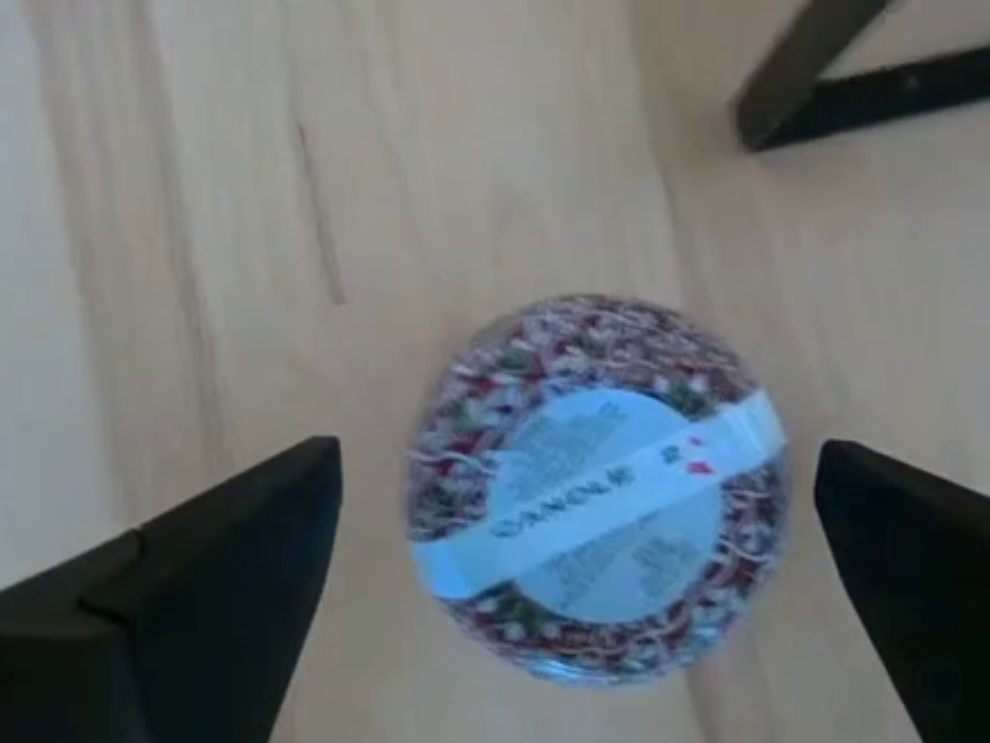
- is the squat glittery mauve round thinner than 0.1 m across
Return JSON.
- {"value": true}
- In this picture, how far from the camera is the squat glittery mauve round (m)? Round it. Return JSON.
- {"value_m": 0.11}
